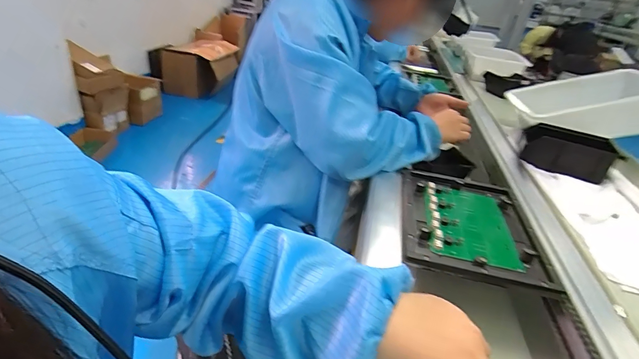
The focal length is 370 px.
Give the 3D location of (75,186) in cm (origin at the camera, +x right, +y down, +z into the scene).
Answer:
(-14.4, 0.4, 21.8)

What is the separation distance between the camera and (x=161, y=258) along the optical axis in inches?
11.18

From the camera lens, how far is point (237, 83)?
2.358 ft

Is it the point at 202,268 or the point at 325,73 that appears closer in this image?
the point at 202,268

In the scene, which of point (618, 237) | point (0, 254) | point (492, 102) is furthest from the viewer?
point (492, 102)

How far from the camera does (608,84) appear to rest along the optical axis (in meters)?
0.857

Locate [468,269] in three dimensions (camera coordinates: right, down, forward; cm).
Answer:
(18.5, 11.1, 45.9)

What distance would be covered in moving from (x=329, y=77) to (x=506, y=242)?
363 millimetres

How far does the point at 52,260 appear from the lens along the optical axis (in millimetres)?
202

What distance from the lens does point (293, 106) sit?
653 mm

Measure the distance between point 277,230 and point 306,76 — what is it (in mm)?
360

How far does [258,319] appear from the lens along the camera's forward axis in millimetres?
304

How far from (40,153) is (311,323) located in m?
0.209

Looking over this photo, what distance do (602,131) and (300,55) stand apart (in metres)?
0.669

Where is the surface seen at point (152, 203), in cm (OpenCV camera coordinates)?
(-13.2, 1.9, 29.1)

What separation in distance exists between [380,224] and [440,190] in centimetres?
14.9

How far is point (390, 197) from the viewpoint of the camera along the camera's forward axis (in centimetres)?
58.2

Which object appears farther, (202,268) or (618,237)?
(618,237)

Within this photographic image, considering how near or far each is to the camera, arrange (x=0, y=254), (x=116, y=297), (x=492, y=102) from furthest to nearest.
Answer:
1. (x=492, y=102)
2. (x=116, y=297)
3. (x=0, y=254)

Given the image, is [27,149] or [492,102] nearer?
[27,149]

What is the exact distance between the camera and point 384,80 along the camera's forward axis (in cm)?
94.3

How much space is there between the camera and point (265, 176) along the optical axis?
2.431ft

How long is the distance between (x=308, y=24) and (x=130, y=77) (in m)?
2.010
